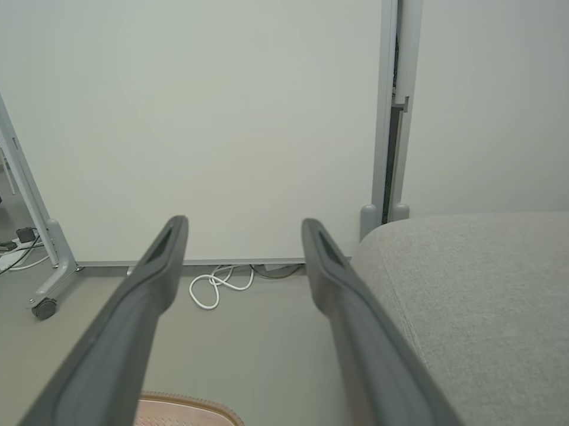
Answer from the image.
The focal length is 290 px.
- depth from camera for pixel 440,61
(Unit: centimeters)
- About 63.4 cm
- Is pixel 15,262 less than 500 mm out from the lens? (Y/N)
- N
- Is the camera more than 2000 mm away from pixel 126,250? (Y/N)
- N
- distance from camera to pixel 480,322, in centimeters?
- About 28.3 cm
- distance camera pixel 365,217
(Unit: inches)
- About 31.5 in
